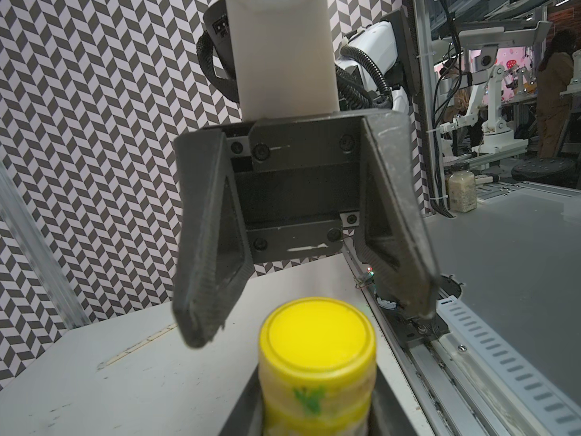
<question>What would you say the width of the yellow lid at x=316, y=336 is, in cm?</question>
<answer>3.1</answer>
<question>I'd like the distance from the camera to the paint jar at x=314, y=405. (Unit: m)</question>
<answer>0.062</answer>
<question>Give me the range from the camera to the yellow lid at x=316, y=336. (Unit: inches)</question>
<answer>2.8</answer>
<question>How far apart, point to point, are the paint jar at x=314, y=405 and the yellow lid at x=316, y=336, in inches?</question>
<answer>0.6</answer>
